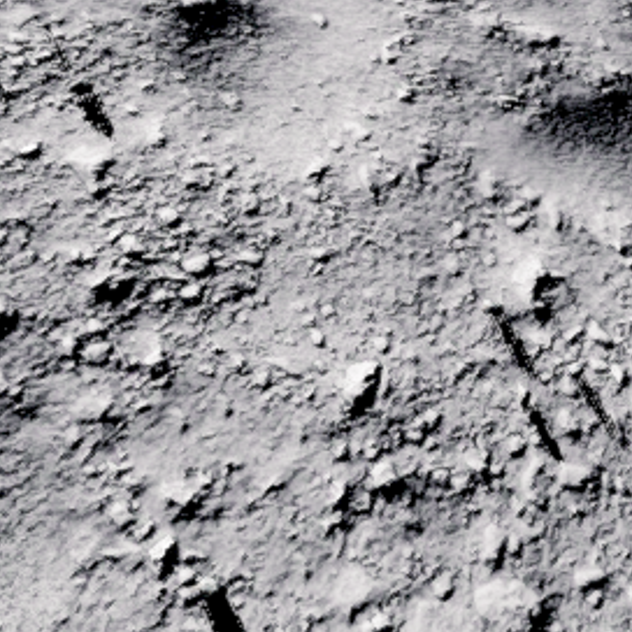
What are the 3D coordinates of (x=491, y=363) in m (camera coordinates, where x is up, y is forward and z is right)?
(-0.09, 1.63, 0.38)

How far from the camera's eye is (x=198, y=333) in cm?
143

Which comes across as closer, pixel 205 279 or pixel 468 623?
pixel 468 623

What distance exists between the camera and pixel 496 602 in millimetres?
1358

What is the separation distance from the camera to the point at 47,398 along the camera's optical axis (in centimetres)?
128

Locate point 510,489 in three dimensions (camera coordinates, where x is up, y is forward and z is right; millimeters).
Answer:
(-326, 1483, 381)

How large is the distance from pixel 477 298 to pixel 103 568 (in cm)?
96

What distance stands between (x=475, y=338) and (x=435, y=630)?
606 millimetres

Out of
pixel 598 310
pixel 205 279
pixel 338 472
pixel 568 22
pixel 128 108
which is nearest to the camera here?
pixel 338 472

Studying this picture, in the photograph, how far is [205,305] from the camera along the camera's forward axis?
1.47 meters

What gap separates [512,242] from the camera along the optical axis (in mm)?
1847

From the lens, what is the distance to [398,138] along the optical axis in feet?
6.28

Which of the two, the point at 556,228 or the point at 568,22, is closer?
the point at 556,228

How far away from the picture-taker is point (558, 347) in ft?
5.63

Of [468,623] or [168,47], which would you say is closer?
[468,623]

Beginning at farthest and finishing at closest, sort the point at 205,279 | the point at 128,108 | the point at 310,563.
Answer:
the point at 128,108 > the point at 205,279 > the point at 310,563

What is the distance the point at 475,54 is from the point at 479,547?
5.02 feet

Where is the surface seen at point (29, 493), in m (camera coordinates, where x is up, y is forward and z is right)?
(-0.26, 1.20, -0.44)

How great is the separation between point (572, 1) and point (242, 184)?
5.85 feet

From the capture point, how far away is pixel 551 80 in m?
2.31

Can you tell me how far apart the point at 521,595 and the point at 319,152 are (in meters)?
1.05

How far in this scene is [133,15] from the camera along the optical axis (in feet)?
6.13

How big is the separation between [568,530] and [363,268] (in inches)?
26.2
